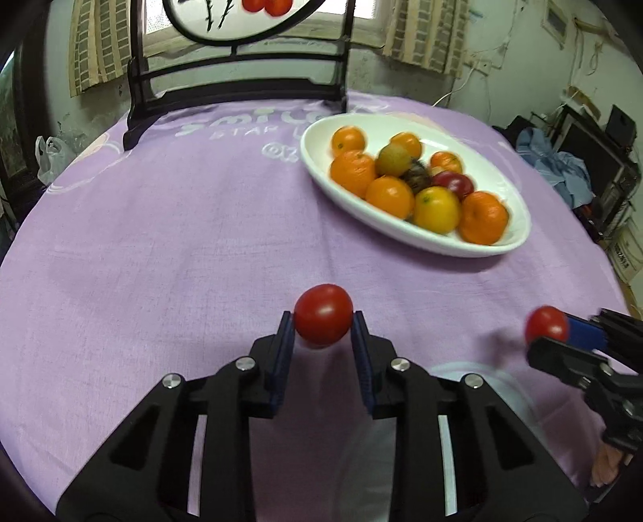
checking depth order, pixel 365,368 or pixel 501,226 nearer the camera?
Pixel 365,368
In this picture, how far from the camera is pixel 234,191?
0.200 m
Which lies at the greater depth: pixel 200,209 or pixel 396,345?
Pixel 200,209
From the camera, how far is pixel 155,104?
0.287 m
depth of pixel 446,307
0.152 m
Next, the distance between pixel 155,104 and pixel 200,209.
0.301 m
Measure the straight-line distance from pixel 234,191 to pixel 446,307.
0.191 m
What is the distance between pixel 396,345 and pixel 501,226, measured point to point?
0.128 m
